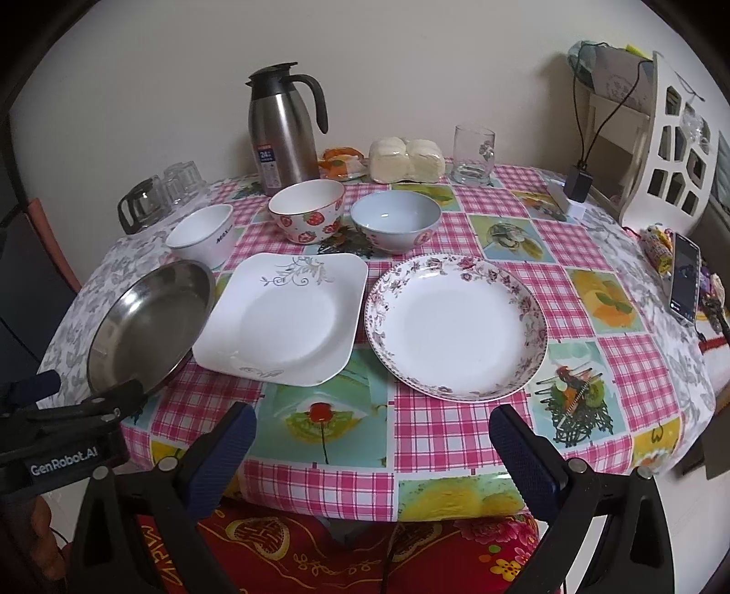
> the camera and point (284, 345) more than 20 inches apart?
no
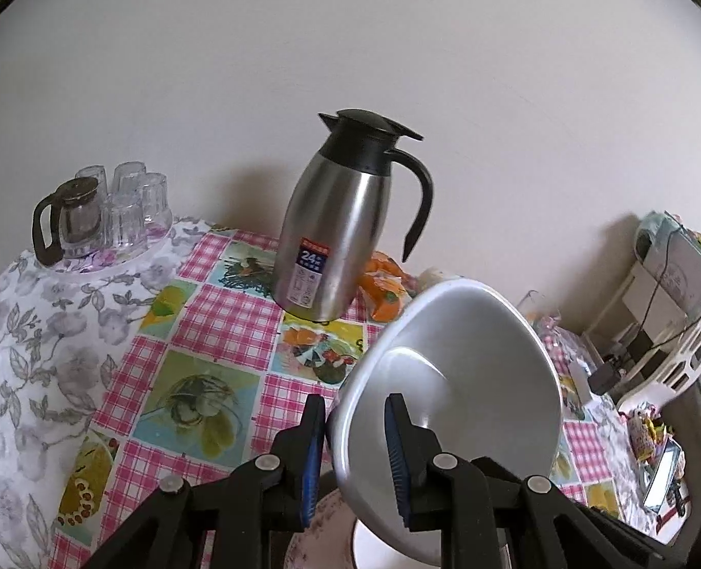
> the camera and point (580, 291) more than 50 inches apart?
no
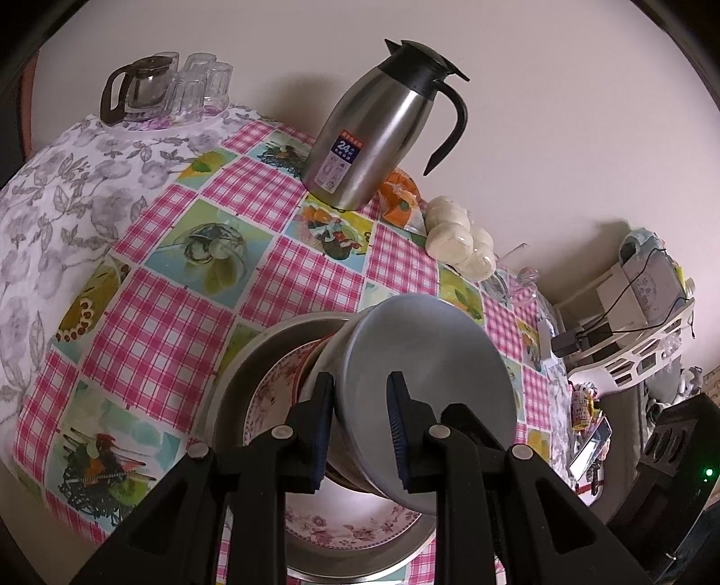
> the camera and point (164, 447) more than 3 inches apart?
yes
